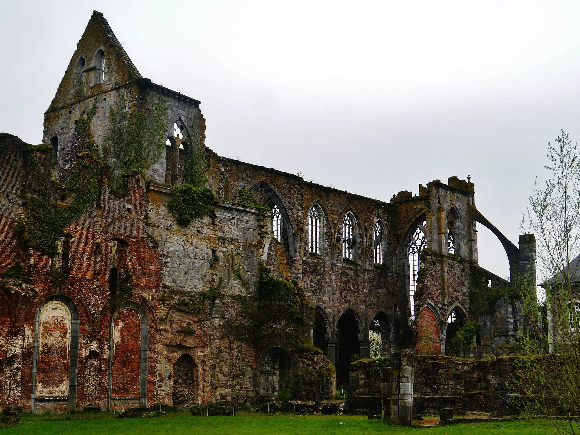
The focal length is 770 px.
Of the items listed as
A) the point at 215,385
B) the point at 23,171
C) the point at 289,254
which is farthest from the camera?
the point at 289,254

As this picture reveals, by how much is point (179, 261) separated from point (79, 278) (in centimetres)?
471

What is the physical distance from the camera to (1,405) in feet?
76.1

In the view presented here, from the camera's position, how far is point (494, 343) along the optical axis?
42.0 m

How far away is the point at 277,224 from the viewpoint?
40.5 metres

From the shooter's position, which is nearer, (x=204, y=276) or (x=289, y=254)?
(x=204, y=276)

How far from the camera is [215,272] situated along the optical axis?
31.0 meters

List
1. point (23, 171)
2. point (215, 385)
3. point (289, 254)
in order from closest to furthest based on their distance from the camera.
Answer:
point (23, 171) < point (215, 385) < point (289, 254)

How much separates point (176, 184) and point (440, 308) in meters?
18.0

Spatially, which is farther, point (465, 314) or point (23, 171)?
point (465, 314)

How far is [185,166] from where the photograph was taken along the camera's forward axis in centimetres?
3373

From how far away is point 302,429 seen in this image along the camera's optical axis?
841 inches

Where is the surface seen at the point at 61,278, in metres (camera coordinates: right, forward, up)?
(-7.49, 25.38, -1.99)

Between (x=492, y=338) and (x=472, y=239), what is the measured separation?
6509mm

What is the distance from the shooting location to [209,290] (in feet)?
100

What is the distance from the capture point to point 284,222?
40.5 metres

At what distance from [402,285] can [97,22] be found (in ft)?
74.5

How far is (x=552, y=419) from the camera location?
15.7m

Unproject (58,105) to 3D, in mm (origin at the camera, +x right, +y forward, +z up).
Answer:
(-10444, 34872, 5070)

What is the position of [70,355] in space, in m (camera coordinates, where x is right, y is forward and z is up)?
(-7.21, 25.42, -4.54)

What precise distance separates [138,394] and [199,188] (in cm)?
867

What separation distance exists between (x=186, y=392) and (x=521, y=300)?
20.2 m

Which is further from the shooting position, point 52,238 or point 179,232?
point 179,232
